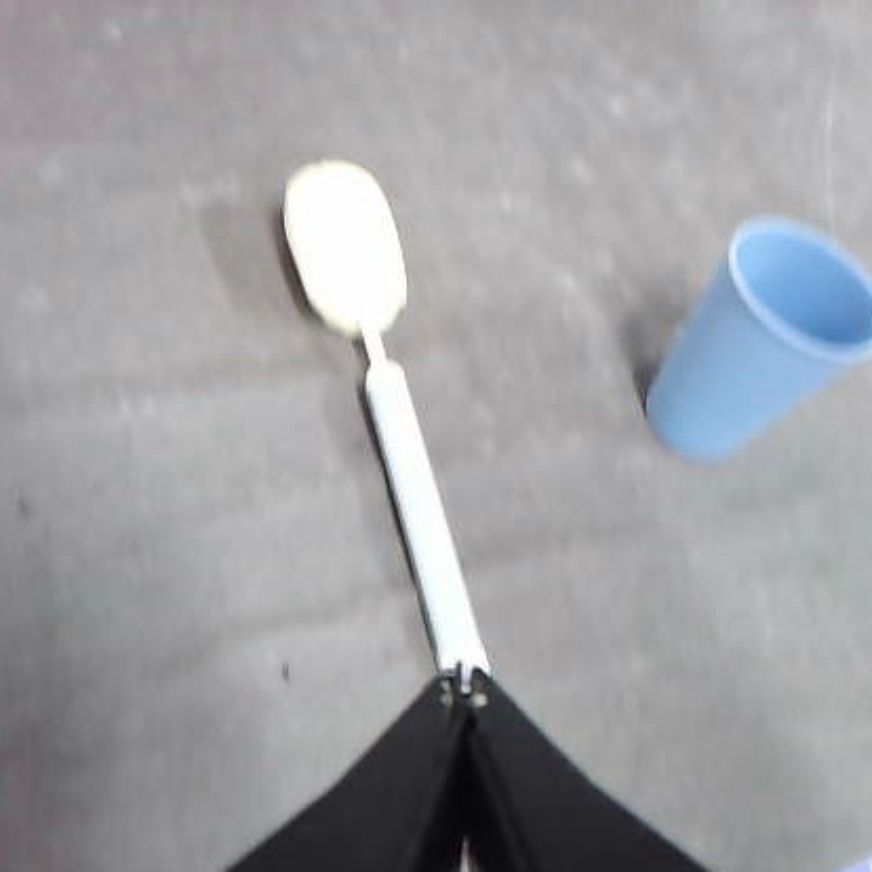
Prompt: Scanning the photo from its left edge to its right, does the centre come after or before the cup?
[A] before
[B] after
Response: A

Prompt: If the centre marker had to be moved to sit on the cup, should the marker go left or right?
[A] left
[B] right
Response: B

